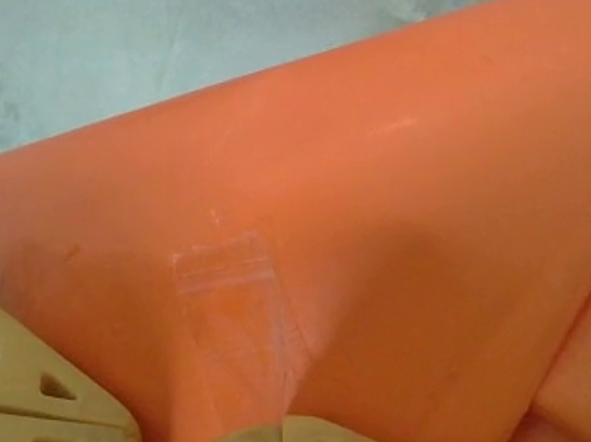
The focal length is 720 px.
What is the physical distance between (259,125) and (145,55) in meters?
0.25

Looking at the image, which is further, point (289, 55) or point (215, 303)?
point (289, 55)

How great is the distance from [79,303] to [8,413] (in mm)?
21

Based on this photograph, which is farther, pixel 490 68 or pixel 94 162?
pixel 94 162

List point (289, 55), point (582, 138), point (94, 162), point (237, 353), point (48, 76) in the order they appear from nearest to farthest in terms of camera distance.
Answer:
point (582, 138) → point (237, 353) → point (94, 162) → point (289, 55) → point (48, 76)

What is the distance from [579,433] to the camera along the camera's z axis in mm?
69

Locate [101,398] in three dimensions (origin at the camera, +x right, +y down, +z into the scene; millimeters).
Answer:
(-29, 26, 107)

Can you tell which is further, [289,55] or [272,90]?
[289,55]

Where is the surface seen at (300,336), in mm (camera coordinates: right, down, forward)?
(1, 14, 86)

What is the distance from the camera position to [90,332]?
113 mm

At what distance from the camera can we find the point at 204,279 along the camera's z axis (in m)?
0.10

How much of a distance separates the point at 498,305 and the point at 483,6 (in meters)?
0.03

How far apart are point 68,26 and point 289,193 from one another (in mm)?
307

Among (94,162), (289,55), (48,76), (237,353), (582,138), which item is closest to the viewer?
(582,138)

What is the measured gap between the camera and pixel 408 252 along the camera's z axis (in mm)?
78

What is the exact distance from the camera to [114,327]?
4.33 inches

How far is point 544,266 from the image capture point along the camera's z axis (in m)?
0.07

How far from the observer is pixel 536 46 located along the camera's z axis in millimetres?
73

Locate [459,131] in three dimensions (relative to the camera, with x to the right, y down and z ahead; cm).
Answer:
(1.7, -0.9, 7.5)

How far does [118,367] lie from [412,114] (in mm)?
61

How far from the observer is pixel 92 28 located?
34.6 cm

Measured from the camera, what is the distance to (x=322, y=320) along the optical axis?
8.4 centimetres
